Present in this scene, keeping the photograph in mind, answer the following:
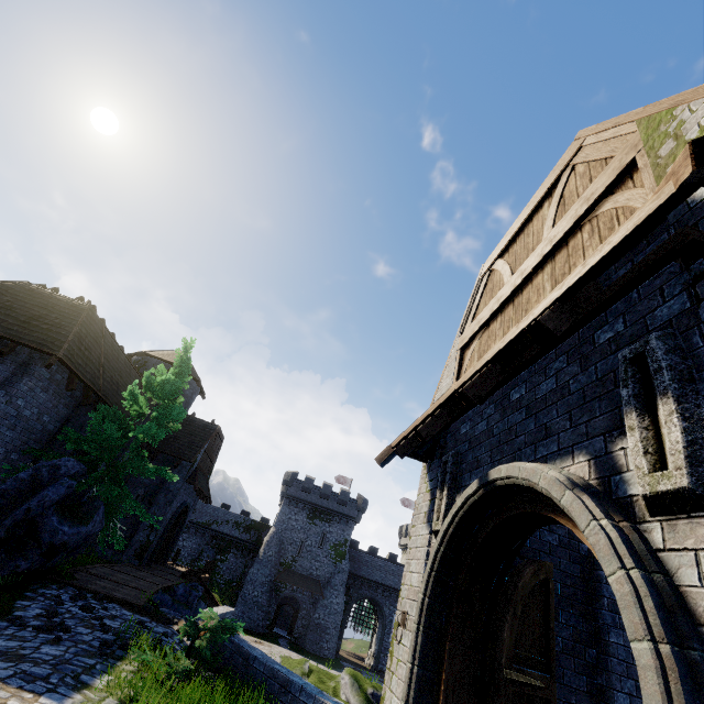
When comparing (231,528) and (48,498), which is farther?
(231,528)

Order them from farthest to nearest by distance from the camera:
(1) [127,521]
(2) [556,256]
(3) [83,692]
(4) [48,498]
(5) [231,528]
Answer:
(5) [231,528] > (1) [127,521] > (4) [48,498] > (3) [83,692] > (2) [556,256]

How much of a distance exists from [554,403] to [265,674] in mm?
8144

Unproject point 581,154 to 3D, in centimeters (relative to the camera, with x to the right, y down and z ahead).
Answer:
(346, -298, 530)

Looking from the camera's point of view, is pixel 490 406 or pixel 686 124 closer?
pixel 686 124

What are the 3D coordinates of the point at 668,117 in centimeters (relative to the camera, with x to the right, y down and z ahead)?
(322, -239, 359)

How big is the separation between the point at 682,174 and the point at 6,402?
1638 cm

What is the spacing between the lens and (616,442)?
2855 mm

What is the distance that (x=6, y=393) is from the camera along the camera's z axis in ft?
38.0

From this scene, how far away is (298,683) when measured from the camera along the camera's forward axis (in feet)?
22.4

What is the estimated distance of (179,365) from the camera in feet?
53.3

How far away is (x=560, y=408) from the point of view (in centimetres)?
368

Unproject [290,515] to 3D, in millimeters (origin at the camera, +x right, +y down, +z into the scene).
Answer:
(-7864, 21042, 45344)

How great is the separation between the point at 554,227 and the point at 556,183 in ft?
4.11

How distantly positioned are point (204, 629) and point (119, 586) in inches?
299

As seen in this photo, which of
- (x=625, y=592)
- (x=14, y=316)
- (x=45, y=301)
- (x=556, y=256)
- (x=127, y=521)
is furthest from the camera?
(x=127, y=521)

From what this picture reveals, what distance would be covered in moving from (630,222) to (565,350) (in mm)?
1901

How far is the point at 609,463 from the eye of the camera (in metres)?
2.85

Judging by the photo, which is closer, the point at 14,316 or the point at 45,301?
the point at 14,316

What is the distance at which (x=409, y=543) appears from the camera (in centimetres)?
631

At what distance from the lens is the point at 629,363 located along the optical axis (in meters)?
2.85

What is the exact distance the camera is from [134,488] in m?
21.3

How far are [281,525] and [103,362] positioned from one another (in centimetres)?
3574
